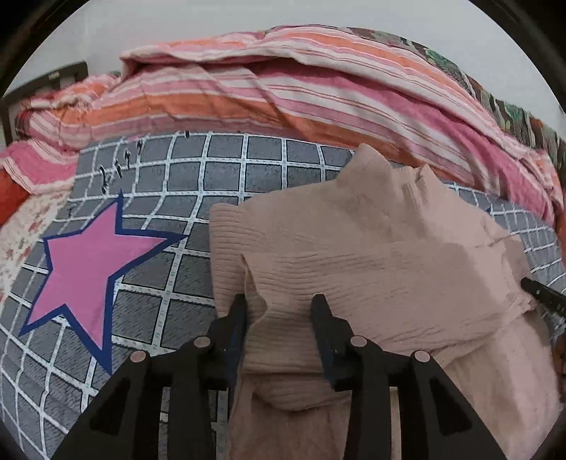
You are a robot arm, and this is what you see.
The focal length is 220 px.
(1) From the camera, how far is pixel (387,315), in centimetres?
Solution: 11.6 cm
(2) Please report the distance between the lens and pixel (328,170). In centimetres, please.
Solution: 22.0 cm
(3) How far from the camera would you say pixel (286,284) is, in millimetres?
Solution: 119 mm
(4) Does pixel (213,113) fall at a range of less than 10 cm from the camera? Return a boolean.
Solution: false
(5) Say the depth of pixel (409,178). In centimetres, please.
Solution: 22.0 cm
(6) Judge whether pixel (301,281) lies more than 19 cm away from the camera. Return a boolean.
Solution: false
